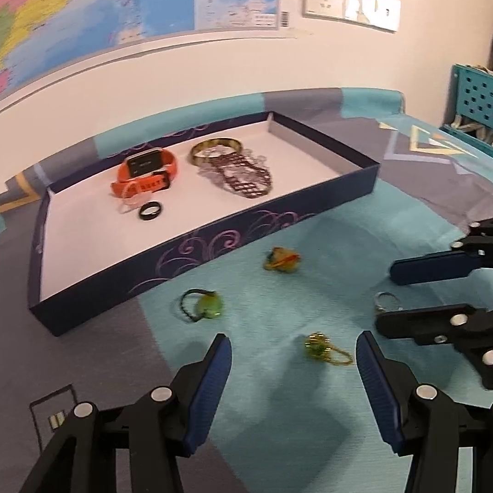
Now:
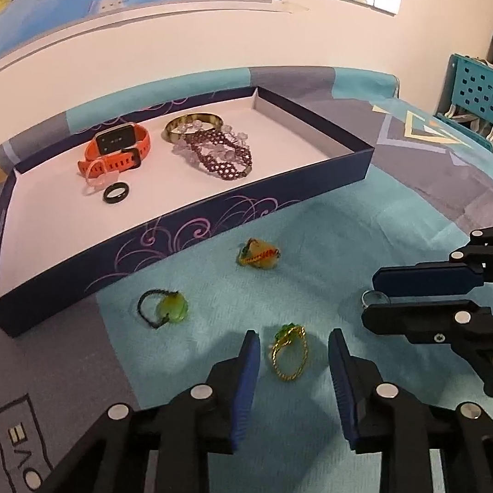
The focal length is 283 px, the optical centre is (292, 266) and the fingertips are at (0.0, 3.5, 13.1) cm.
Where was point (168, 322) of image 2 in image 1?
[205, 317]
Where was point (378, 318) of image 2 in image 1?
[389, 324]
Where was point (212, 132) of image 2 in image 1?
[233, 155]
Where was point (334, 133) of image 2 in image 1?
[343, 151]
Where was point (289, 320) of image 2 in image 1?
[311, 316]
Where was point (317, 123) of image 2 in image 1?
[327, 143]
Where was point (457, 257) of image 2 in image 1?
[458, 246]
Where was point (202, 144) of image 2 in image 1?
[226, 166]
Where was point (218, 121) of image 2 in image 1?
[238, 145]
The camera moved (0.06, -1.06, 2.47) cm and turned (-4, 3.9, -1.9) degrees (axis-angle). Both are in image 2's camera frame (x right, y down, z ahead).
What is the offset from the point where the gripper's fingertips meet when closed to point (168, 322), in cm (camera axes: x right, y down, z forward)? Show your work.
Match in image 1: (205, 317)
Lens distortion: too large to triangulate
Depth by eye ≈ 12.8 cm
Right of the camera ≈ -6.1 cm
Down from the camera ≈ 2.8 cm
Offset = (right, down, depth) - fingertips = (-6.1, 2.8, 12.8) - (0.0, 3.5, 13.1) = (-6.1, -0.7, -0.3) cm
Between the fingers? no
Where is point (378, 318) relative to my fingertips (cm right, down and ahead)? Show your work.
Match in image 1: (389, 324)
Lens distortion: small
Corrected for the turn = (389, 324) rotated by (4, -3.9, 1.9) degrees = (365, 305)
Disparity in x = 365 - 378 = -13 px
Pixels from centre = 365 - 292 = 73 px
Depth = (focal length · move right - pixels from centre · move ahead) / disparity = (283 · 0.06 - 73 · 2.47) / (-13) = (16.98 - 180.31) / (-13) = -163.33 / (-13) = 12.6 cm
Right of the camera ≈ 4.0 cm
Down from the camera ≈ 2.4 cm
Offset = (right, down, depth) - fingertips = (4.0, 2.4, 12.6) - (0.0, 3.5, 13.1) = (4.0, -1.1, -0.5) cm
Between the fingers? maybe
